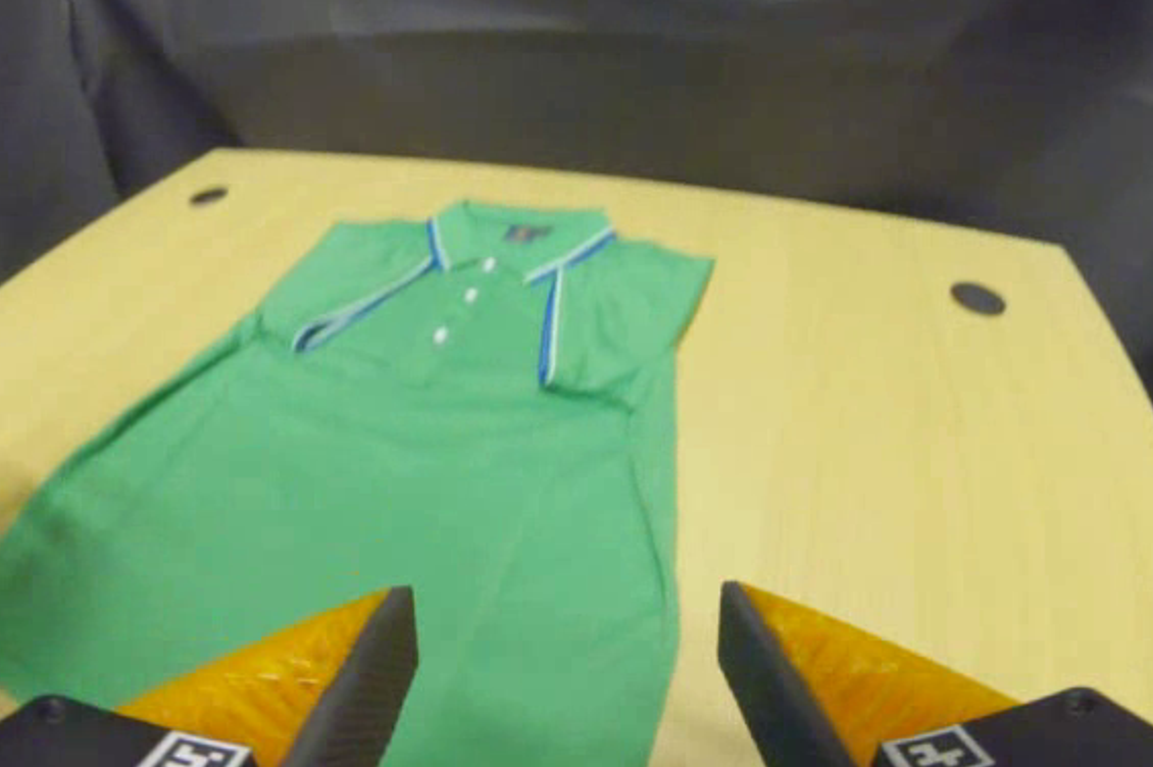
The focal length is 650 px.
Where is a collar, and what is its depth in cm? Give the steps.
Pixel: (541, 239)
Edge pixels: (428, 236), (601, 248)
Size in pixels = sqrt((601 - 428)^2 + (248 - 236)^2) = 173 px
Actual size ≈ 16.2 cm
Distance from the camera = focal length * actual size / size in pixels = 650 * 16.2 / 173 = 60.9 cm
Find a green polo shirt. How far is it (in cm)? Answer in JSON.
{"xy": [415, 433], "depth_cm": 38.7}
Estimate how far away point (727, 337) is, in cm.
46.1
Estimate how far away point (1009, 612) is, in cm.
24.3
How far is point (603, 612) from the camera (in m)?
0.279
